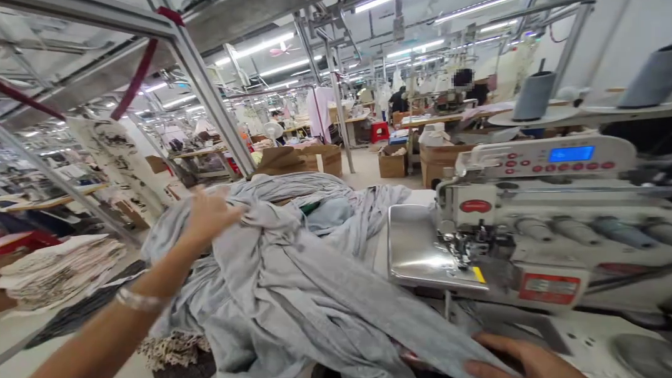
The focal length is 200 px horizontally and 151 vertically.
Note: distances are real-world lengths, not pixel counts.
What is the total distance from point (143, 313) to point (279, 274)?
0.745ft

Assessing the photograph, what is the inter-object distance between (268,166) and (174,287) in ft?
1.946

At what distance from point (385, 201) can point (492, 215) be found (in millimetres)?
330

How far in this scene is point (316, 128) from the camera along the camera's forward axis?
10.828 ft

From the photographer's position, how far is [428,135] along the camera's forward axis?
1.685 meters

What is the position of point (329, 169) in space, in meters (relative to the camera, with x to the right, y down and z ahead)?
(-0.088, -0.306, 2.244)

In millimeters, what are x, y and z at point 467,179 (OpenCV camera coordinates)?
(162, -17, 270)

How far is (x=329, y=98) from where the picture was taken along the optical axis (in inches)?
114.01

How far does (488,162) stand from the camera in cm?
26.0

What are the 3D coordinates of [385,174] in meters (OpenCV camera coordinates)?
(0.551, -0.239, 2.372)

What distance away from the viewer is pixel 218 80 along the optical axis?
231.3 centimetres

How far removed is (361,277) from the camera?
0.379m

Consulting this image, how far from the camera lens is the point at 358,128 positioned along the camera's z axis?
379.7 centimetres

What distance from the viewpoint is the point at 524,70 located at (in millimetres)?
3316

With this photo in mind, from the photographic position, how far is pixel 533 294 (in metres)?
0.321

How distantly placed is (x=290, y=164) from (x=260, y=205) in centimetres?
36.4

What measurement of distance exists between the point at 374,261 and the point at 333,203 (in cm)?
23.8

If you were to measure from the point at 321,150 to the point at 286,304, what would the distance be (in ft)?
6.341
